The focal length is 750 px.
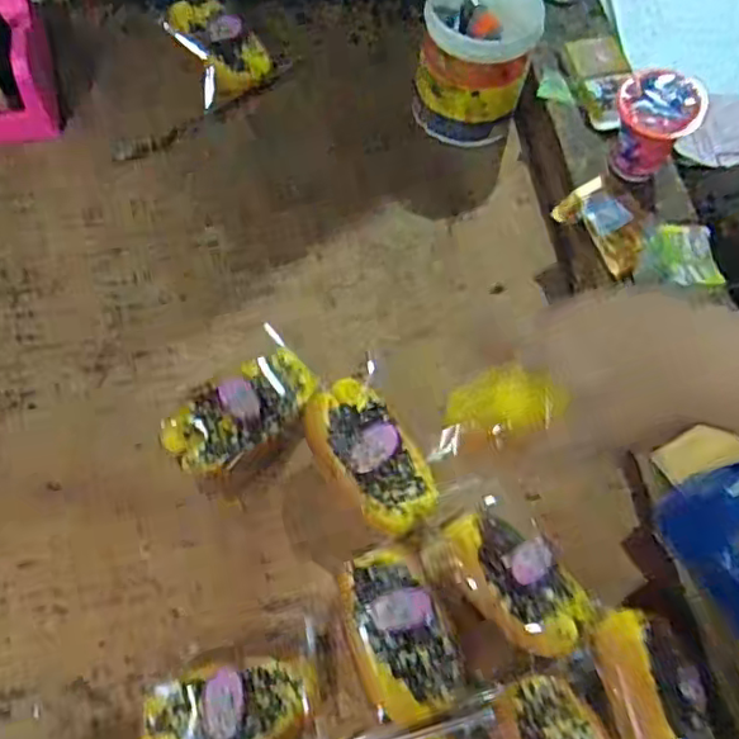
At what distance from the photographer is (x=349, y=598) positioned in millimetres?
527

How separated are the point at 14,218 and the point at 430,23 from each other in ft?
1.39

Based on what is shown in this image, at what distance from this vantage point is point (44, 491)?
0.58 metres

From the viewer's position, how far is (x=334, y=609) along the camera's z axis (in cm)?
54.8

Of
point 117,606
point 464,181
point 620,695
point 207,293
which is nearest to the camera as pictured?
point 620,695

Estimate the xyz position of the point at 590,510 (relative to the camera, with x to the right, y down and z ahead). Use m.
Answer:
(0.179, 0.114, 0.612)

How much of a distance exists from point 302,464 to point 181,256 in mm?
233

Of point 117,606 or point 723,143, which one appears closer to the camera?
point 117,606

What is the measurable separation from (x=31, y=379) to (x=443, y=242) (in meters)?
0.38

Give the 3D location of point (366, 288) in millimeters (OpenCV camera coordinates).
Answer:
(-2, -74, 678)

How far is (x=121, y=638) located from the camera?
54.0cm

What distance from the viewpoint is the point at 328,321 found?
658 millimetres

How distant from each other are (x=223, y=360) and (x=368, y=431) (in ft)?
0.55

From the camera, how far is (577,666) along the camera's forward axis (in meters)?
0.51

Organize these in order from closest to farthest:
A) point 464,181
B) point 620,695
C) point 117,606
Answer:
point 620,695 → point 117,606 → point 464,181

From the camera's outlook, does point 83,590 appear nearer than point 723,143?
Yes

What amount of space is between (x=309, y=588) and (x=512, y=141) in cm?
48.9

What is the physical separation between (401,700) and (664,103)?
0.50 m

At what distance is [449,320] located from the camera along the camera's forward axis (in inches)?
26.39

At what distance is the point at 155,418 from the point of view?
616mm

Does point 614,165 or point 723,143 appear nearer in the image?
point 614,165

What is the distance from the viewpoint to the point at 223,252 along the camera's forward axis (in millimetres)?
686

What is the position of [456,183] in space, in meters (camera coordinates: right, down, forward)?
(0.087, -0.185, 0.738)
